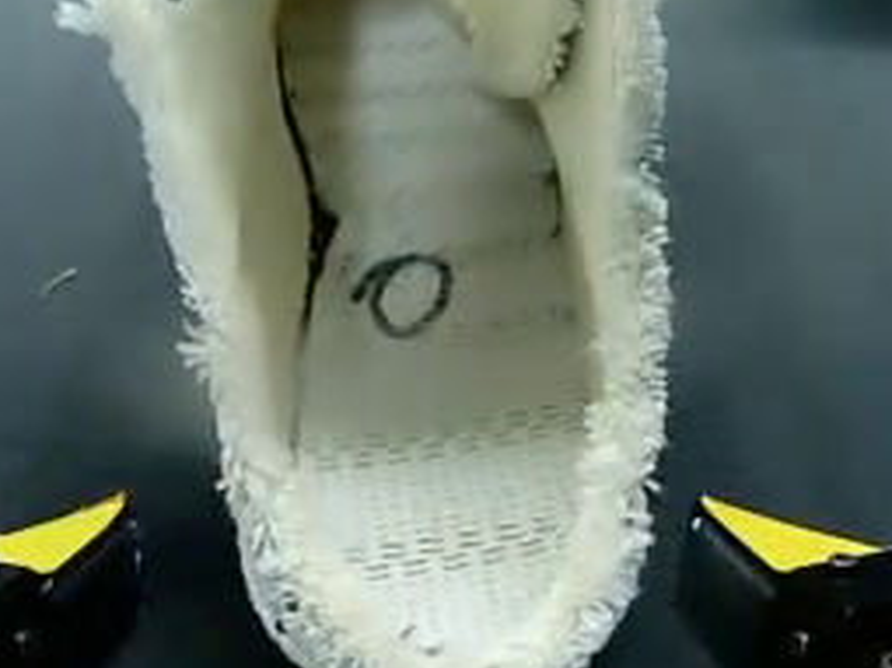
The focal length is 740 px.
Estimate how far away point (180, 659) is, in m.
0.13
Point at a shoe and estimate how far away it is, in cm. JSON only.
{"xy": [418, 232], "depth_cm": 18.4}
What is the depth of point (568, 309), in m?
0.17
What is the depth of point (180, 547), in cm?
14.2
